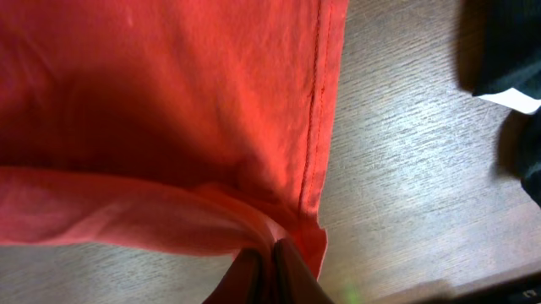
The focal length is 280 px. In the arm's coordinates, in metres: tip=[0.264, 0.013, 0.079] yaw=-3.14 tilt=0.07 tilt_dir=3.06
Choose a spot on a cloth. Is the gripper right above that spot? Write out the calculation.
Cloth: pixel (167, 95)
Where the gripper would land: (259, 152)
Offset right in the image: about -0.051 m
Offset up in the image: about 0.035 m
Image right, in the arm's axes = (cos(yaw), sin(yaw)) = (cos(-3.14), sin(-3.14)) = (-1.000, -0.002)
Image up, in the arm's axes = (-sin(yaw), cos(yaw)) = (0.002, -1.000)
Move = offset right * image right + offset up * image up = -0.051 * (-1.000, -0.002) + 0.035 * (0.002, -1.000) = (0.051, -0.035) m
New position = tip + move = (0.264, 0.013) + (0.051, -0.035) = (0.315, -0.022) m
Length of the move = sqrt(0.051^2 + (-0.035)^2) = 0.062 m
Lined up (within 0.02 m)? 0.062 >= 0.02, so no
